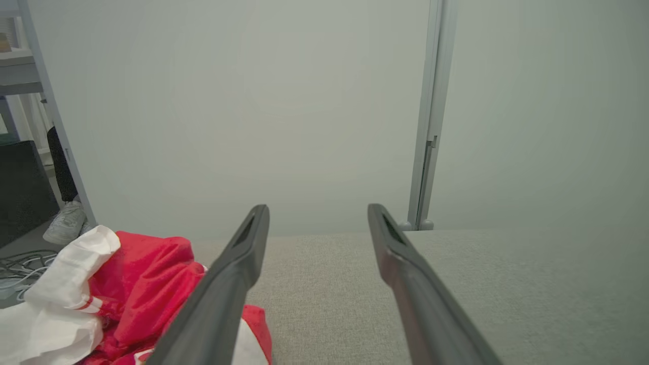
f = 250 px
Operator: How far off is point (497, 163) from the pale shoe at pixel (63, 227)? No need to be exact.
Robot: 1622 mm
Operator: Looking at this photo, is the pale shoe at pixel (63, 227) or point (482, 282) farther from where the picture was taken?
Robot: the pale shoe at pixel (63, 227)
Operator: How far into the scene is point (69, 314), counting from the camera? No need to be exact.
Robot: 194 mm
Operator: How far apart are point (223, 229) and point (351, 172) in real space, point to point? No need to be exact.
Robot: 417 mm
